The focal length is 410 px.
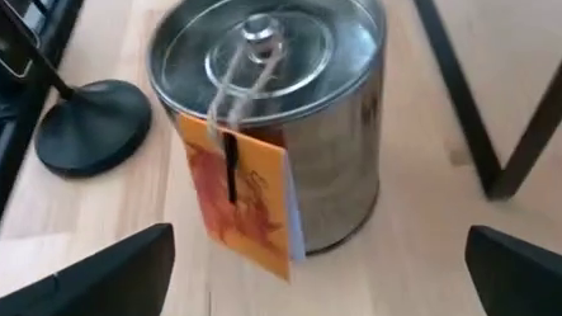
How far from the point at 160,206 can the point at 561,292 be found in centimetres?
17.2

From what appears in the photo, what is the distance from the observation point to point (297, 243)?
0.385 feet

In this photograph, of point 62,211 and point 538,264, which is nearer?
point 538,264

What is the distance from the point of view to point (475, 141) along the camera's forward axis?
0.639ft

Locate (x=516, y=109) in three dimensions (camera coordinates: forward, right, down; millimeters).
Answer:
(201, 116, -24)

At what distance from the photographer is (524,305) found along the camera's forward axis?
0.083m

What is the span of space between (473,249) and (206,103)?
0.081 metres

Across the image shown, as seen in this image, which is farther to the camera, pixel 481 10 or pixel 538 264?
pixel 481 10

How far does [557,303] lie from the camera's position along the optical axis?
0.075 meters

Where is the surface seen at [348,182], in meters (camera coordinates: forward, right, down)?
(0.143, 0.023, 0.008)

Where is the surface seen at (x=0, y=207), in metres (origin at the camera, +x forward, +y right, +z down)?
(0.227, -0.154, 0.027)

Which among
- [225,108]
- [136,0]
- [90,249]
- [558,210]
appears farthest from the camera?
[136,0]

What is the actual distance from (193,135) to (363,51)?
2.13 inches

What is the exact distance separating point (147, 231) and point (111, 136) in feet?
0.478

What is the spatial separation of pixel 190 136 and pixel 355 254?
95 millimetres

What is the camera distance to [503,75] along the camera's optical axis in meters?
0.215

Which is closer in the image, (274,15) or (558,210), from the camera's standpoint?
(274,15)

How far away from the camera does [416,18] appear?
253 millimetres

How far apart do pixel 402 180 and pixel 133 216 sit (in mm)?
131

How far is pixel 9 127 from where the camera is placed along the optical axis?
0.254 m

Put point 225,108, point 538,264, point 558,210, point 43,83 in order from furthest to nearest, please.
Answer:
point 43,83 > point 558,210 > point 225,108 > point 538,264

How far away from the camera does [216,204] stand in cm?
12.0

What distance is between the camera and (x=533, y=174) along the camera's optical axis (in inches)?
7.07
